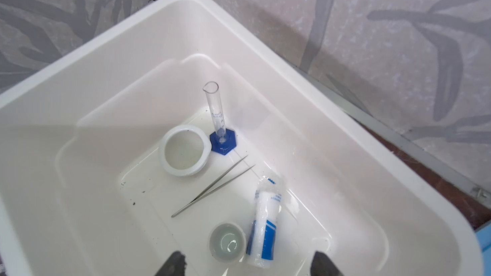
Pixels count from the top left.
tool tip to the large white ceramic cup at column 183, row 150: 24.8cm
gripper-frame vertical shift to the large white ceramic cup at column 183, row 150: 8.0cm down
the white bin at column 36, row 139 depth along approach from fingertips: 12.9cm
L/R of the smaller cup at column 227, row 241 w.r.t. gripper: left
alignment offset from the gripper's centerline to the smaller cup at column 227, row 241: 2.1cm to the left and 16.4cm down
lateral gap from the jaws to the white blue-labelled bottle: 2.8cm to the right
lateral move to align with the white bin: 19.5cm to the left
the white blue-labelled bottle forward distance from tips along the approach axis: 13.6cm
